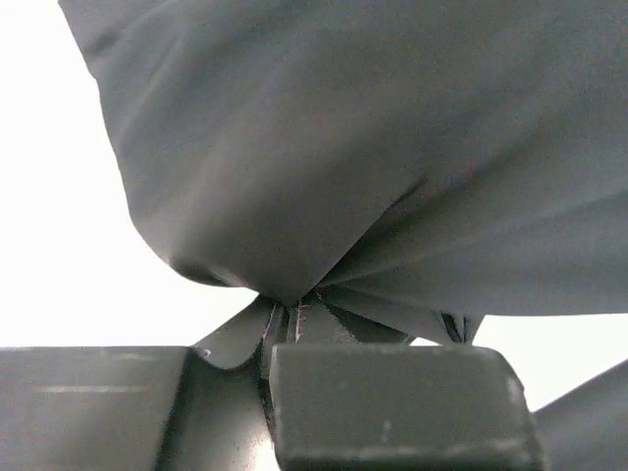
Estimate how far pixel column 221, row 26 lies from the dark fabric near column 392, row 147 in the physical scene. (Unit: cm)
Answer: I get 6.3 cm.
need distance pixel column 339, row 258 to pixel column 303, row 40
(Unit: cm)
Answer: About 6.6 cm.
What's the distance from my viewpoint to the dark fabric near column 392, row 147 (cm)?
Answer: I'd say 11.7 cm.
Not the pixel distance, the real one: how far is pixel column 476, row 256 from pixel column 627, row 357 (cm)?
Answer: Looks like 10.7 cm.
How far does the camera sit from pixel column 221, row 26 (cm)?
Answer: 11.5 cm.
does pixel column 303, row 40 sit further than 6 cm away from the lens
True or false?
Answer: True
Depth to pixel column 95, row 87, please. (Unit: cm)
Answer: Looks like 14.0 cm.
